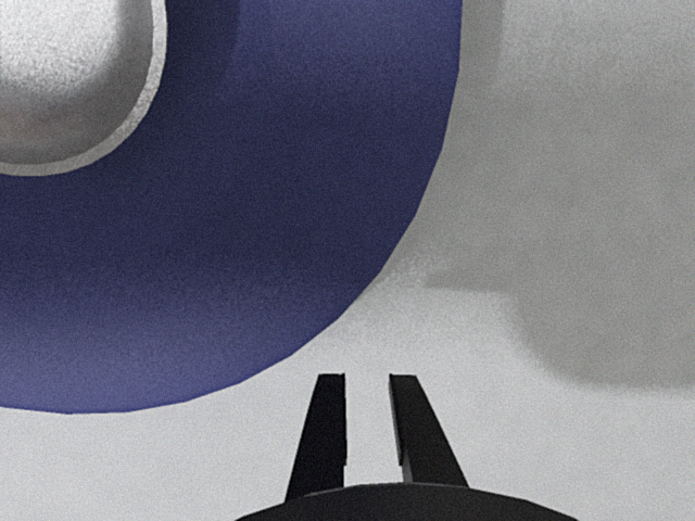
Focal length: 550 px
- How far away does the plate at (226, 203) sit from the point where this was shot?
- About 6.7 inches.
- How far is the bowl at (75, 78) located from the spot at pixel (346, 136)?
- approx 3.0 inches
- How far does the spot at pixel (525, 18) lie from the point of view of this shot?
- I'd estimate 6.1 inches.
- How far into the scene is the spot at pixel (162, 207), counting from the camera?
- I'd estimate 6.8 inches.
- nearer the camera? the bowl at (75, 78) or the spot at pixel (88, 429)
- The bowl at (75, 78) is nearer.
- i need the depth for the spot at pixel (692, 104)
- Somewhere near 6.5 inches.
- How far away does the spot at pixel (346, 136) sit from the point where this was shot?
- About 6.1 inches from the camera.
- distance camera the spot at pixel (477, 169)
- That's 6.8 inches.
